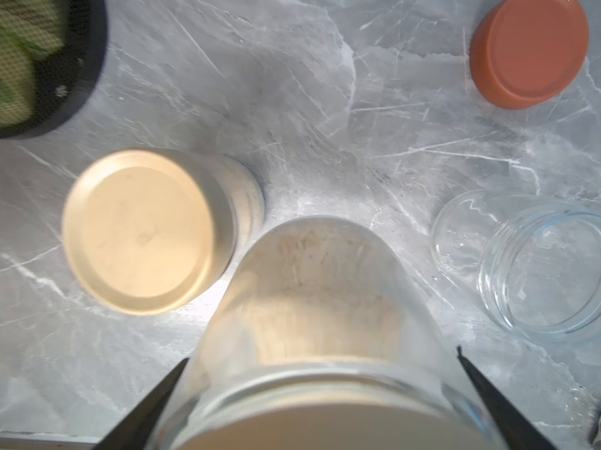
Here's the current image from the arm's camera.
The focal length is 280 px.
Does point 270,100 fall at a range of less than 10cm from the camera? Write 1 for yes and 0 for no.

0

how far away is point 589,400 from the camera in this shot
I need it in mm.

Roughly 261mm.

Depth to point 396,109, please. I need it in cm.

I'd estimate 23.2cm.

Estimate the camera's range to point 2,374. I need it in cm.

Around 31.7cm.

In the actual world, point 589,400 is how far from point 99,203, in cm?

44.9cm or so.

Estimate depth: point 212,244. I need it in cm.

Somewhere near 15.1cm.

